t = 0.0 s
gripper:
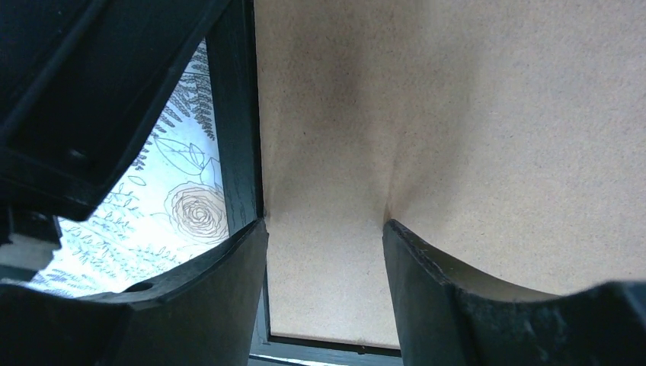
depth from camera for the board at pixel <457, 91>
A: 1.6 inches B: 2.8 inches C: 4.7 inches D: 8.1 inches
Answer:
C
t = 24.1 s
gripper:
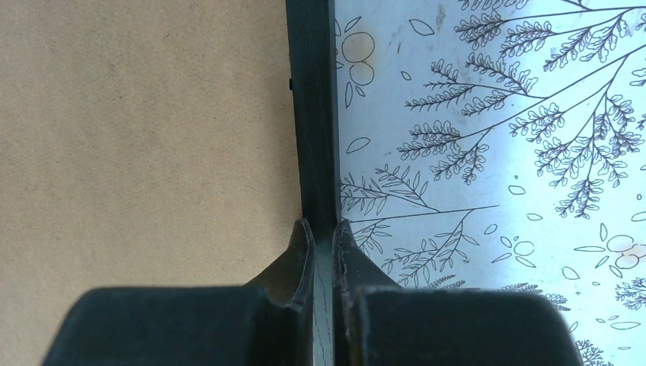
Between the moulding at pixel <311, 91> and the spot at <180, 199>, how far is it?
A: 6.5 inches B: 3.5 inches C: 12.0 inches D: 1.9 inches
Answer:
B
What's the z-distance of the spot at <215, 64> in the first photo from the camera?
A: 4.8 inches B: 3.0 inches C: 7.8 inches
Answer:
A
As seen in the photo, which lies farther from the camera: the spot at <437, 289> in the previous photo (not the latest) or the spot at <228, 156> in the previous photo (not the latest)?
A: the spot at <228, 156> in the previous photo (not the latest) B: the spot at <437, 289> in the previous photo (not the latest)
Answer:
A
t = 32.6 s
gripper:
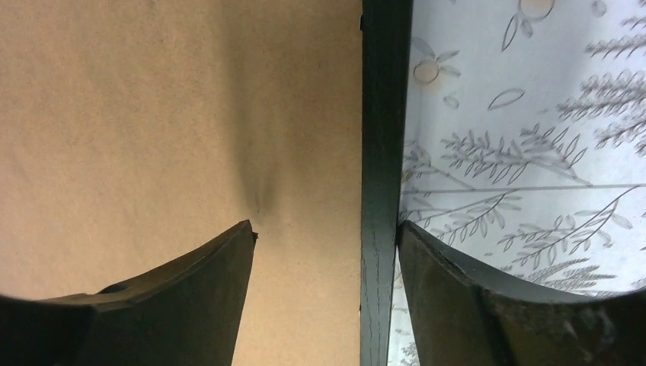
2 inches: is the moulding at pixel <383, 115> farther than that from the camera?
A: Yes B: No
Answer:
A
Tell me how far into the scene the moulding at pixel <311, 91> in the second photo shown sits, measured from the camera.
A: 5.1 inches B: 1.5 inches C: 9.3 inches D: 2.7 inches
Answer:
A
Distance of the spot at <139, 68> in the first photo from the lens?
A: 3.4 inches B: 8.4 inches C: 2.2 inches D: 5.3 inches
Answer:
A
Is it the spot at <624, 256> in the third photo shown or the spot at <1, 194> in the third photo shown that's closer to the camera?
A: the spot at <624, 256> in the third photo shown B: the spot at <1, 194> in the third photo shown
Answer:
A
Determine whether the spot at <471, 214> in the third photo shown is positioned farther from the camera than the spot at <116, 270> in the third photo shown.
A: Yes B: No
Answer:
B
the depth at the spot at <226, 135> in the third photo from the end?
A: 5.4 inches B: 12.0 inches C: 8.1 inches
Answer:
A
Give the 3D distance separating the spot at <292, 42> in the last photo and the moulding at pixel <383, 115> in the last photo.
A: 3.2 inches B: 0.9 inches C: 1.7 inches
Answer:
C
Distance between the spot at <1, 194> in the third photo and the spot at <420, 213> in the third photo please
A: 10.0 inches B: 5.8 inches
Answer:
A
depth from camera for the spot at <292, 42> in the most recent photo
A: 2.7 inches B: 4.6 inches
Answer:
B
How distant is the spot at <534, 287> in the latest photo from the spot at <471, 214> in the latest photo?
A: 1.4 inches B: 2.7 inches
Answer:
B
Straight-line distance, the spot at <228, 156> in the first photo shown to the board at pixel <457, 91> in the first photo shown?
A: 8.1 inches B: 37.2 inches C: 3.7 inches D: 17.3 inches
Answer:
C
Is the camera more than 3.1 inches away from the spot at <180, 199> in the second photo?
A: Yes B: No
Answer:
A
